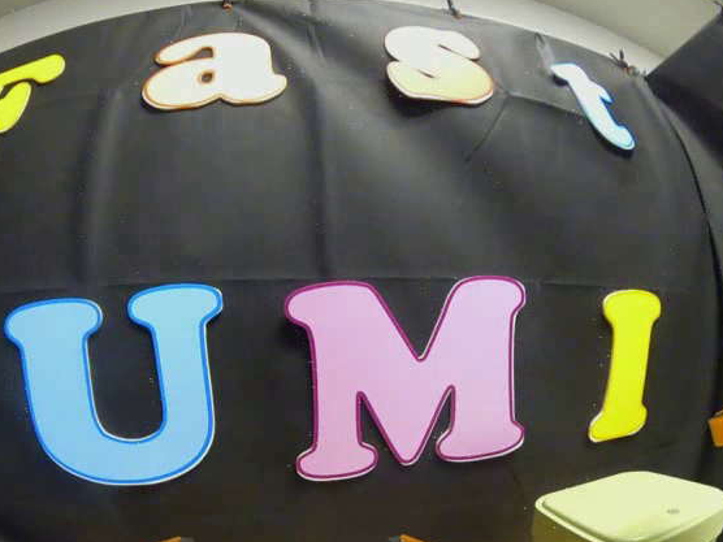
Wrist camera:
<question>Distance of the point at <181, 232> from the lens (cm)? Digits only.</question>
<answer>54</answer>
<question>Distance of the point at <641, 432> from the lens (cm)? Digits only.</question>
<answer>59</answer>
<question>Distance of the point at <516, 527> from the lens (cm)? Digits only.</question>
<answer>56</answer>
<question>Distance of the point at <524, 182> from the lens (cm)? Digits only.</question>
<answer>66</answer>
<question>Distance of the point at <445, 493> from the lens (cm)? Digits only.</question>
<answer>54</answer>
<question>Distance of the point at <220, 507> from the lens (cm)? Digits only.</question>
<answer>47</answer>
